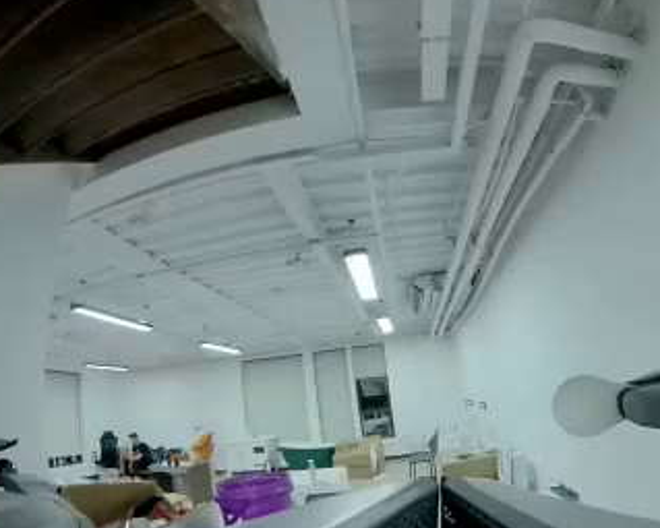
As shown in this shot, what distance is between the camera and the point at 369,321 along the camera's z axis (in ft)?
14.340

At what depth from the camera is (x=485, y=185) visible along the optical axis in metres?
1.610

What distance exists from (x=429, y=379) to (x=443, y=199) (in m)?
2.837

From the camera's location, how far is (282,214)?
8.473 ft

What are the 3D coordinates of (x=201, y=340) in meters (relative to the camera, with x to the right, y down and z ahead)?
(-1.992, 1.101, 4.813)

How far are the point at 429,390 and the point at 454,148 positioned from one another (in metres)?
3.638

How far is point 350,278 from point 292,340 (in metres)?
1.866

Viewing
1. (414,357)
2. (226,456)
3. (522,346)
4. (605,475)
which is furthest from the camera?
(226,456)

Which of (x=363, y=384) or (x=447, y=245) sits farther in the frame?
(x=363, y=384)

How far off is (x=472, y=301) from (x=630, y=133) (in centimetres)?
297.3

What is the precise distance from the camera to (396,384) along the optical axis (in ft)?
13.878

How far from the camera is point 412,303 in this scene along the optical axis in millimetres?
4148

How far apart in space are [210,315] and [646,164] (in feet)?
15.817

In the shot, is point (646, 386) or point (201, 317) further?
point (201, 317)

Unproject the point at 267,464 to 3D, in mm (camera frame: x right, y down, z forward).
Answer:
(-1292, 3451, 5021)

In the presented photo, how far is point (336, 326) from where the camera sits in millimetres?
4949

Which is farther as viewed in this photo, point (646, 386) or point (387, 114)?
point (387, 114)

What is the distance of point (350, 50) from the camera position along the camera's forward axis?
3.694ft

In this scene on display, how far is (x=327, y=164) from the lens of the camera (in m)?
2.108

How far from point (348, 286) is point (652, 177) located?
9.893 ft

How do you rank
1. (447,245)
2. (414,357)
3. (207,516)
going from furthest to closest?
(414,357)
(447,245)
(207,516)

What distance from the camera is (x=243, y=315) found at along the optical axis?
4608 mm

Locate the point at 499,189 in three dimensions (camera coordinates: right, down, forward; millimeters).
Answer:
(945, -468, 1629)
